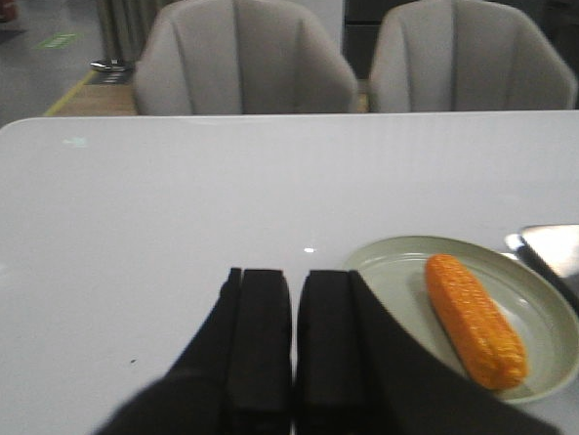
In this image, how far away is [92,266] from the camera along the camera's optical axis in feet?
1.60

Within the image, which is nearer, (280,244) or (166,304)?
(166,304)

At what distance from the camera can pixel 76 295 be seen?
0.45 meters

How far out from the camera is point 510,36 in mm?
1130

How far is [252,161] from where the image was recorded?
703 millimetres

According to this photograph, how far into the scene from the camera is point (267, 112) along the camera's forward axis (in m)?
1.15

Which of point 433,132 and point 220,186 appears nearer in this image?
point 220,186

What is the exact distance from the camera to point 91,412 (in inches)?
13.74

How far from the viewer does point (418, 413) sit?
0.06 metres

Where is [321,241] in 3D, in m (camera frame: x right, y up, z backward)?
(0.036, -0.027, -0.530)

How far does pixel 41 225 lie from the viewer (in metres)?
0.55

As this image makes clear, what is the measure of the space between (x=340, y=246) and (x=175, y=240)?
181mm

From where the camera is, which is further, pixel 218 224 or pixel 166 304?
pixel 218 224

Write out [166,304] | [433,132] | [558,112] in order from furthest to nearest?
[558,112], [433,132], [166,304]

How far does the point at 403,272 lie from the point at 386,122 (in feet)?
1.47

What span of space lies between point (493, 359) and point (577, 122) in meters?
0.70

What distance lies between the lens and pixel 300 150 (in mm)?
744

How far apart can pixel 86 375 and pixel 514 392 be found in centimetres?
31.5

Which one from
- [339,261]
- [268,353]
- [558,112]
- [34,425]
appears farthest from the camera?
[558,112]

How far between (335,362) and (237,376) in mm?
17

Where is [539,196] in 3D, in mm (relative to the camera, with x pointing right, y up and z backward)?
(326, 27, -624)

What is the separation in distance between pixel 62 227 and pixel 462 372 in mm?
439

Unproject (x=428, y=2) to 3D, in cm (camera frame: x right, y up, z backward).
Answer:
(34.2, 52.9, -115.6)
